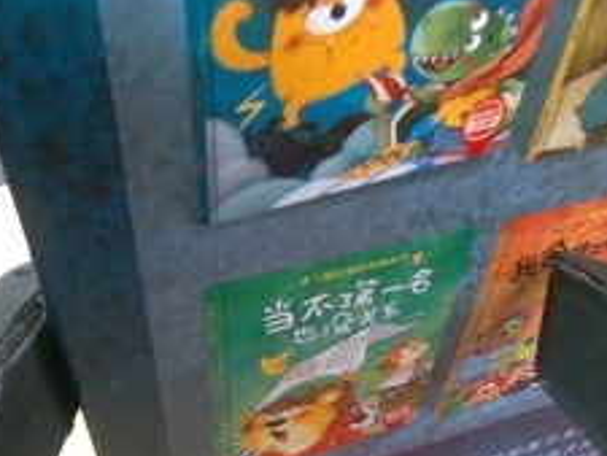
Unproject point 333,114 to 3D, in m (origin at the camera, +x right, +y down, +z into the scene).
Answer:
(0.003, -0.012, 0.066)

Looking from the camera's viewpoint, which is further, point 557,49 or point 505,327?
point 505,327

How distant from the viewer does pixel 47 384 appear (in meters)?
0.073

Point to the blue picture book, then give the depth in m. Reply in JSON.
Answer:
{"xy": [327, 252], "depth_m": 0.077}

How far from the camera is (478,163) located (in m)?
0.078

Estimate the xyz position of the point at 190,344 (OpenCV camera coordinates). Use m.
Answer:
(-0.015, 0.016, 0.077)

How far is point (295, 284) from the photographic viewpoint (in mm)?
78

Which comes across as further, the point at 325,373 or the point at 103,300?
the point at 325,373

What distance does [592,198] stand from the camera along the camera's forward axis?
90 millimetres

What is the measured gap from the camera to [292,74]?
0.061m

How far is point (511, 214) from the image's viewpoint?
0.281 feet

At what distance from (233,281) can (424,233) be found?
27 millimetres

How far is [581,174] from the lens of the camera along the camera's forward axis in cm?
8.7

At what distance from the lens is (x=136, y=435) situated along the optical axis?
83 mm

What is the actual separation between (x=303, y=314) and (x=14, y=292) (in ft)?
0.130

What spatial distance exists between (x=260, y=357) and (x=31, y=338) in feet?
0.103
